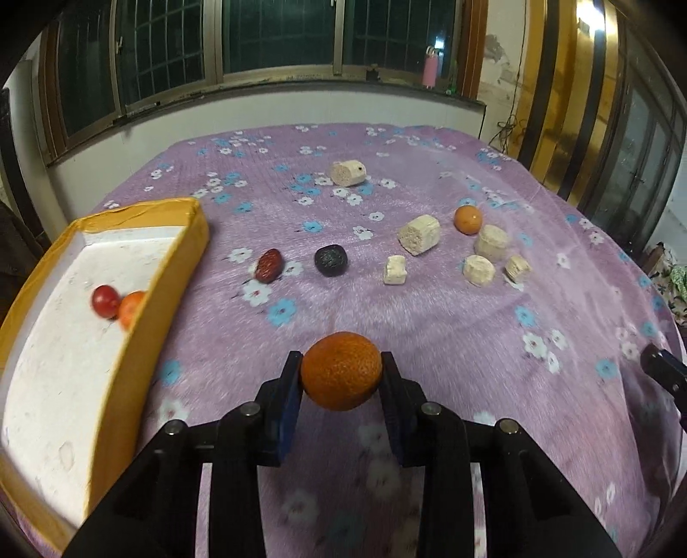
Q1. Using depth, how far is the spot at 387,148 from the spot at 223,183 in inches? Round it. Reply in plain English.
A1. They're about 11 in apart.

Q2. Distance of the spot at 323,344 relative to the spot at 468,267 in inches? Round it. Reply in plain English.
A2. Looks like 6 in.

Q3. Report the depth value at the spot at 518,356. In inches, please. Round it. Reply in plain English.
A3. I'd estimate 6 in.

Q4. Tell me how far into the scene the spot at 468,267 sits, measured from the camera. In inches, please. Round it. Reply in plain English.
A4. Estimated at 8 in.

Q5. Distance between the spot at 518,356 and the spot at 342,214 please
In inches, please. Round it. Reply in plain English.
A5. Looks like 8 in.

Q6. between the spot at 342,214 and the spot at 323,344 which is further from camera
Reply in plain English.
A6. The farther one is the spot at 342,214.

